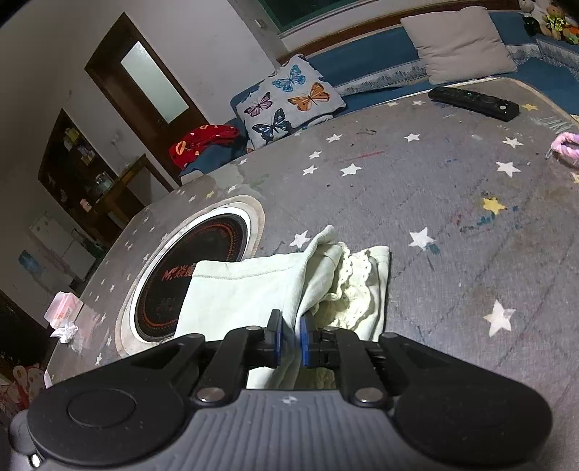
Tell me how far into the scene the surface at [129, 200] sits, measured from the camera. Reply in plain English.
As far as I can tell, the surface at [129, 200] is 308 cm from the camera.
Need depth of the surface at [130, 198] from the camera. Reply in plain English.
The surface at [130, 198] has a depth from the camera of 309 cm.
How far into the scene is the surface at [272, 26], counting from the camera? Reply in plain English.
From the viewpoint of this photo, the surface at [272, 26] is 181 cm away.
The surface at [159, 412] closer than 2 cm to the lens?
nope
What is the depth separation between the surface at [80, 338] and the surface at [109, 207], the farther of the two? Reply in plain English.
Compared with the surface at [80, 338], the surface at [109, 207] is farther from the lens by 178 cm.
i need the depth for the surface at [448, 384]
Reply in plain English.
Looking through the camera, the surface at [448, 384] is about 6 cm away.
